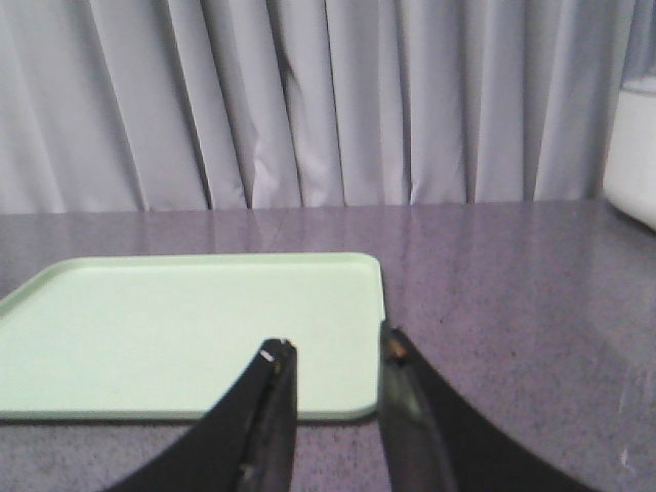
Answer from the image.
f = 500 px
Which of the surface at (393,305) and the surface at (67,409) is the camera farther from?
surface at (393,305)

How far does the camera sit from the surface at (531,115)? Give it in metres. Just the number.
0.727

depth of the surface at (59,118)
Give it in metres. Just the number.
0.763

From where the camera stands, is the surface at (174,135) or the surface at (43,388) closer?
surface at (43,388)

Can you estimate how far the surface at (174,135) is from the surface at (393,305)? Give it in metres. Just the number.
0.455

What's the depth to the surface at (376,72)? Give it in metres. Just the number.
0.710

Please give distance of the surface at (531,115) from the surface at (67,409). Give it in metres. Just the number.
0.671

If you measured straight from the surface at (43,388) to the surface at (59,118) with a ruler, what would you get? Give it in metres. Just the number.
0.512

